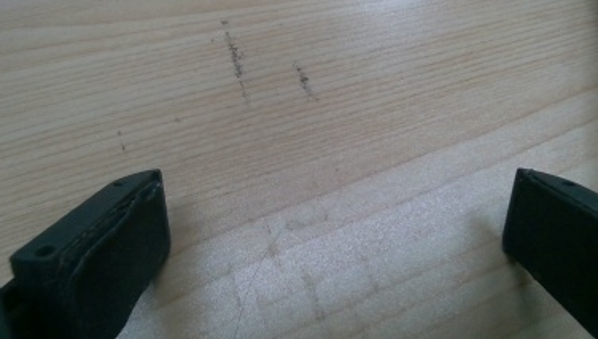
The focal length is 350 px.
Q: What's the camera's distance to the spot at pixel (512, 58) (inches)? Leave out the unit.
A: 4.9
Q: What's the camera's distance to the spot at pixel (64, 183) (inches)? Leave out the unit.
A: 4.1
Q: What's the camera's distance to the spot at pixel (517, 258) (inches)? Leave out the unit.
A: 3.6
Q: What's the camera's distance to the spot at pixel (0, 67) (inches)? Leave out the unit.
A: 4.9
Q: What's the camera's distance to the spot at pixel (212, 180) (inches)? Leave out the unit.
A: 4.1
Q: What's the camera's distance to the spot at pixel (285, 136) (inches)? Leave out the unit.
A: 4.4
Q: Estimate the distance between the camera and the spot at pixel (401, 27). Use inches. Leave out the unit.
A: 5.2
